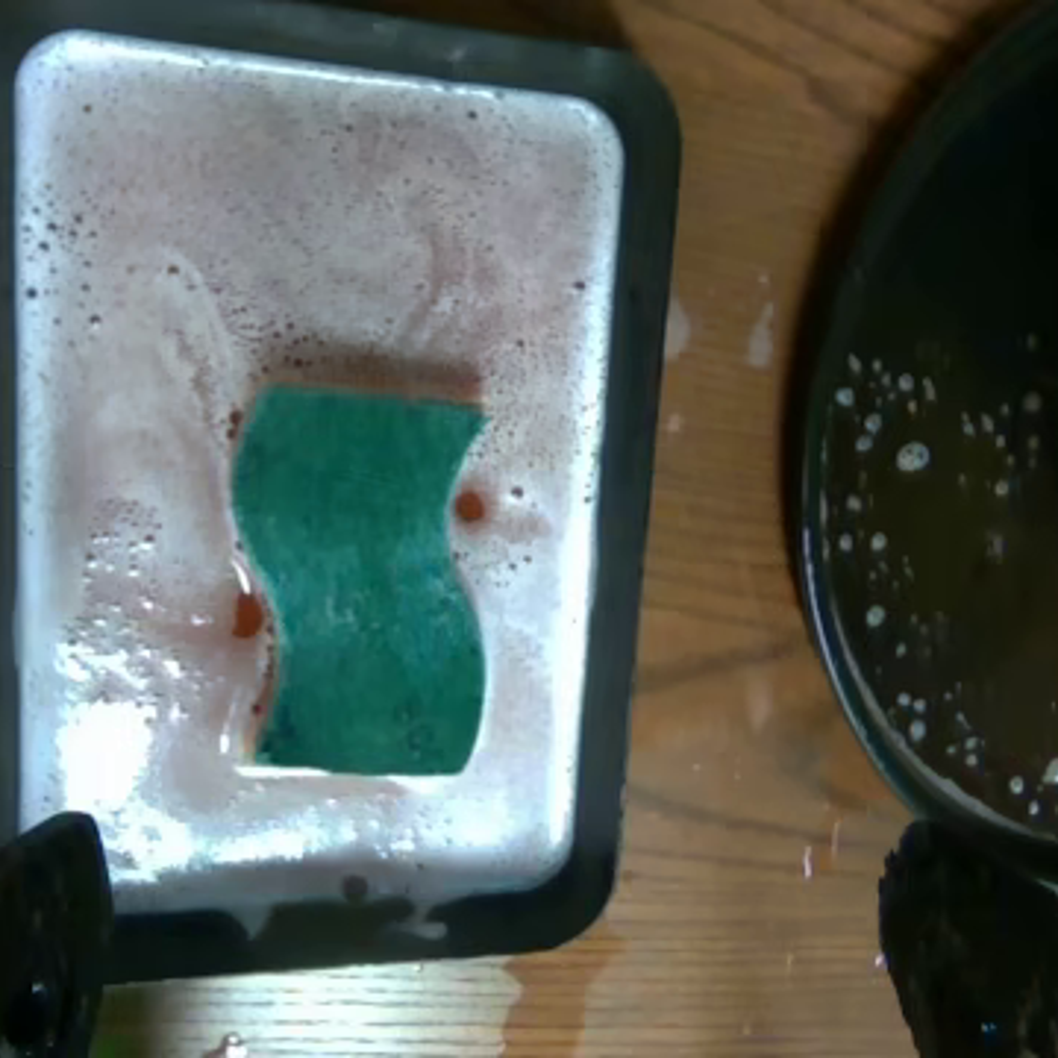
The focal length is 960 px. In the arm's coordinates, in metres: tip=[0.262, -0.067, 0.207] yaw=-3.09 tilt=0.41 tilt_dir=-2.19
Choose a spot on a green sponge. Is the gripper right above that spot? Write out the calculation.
Green sponge: at (351, 456)
Where the gripper would land: (327, 559)
Gap right in the image ≈ 0.007 m
Gap up in the image ≈ 0.029 m
Image right, in the arm's axes = (cos(yaw), sin(yaw)) = (cos(-3.09), sin(-3.09)) = (-0.999, -0.052)
Image up, in the arm's axes = (-sin(yaw), cos(yaw)) = (0.052, -0.999)
Move = gap right × image right + gap up × image up = 0.007 × (-0.999, -0.052) + 0.029 × (0.052, -0.999) = (-0.005, -0.029) m
New position = tip + move = (0.262, -0.067) + (-0.005, -0.029) = (0.257, -0.096) m
Length of the move = √((-0.005)² + (-0.029)²) = 0.029 m
Lined up (within 0.02 m)? 0.029 ≥ 0.02, so no
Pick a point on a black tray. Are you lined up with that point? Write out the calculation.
Black tray: at (324, 936)
Where the gripper would land: (327, 559)
Gap right in the image ≈ -0.002 m
Gap up in the image ≈ -0.122 m
Image right, in the arm's axes = (cos(yaw), sin(yaw)) = (cos(-3.09), sin(-3.09)) = (-0.999, -0.052)
Image up, in the arm's axes = (-sin(yaw), cos(yaw)) = (0.052, -0.999)
Move = gap right × image right + gap up × image up = -0.002 × (-0.999, -0.052) + (-0.122) × (0.052, -0.999) = (-0.004, 0.122) m
New position = tip + move = (0.262, -0.067) + (-0.004, 0.122) = (0.258, 0.055) m
Length of the move = √((-0.004)² + 0.122²) = 0.122 m
Lined up (within 0.02 m)? 0.122 ≥ 0.02, so no
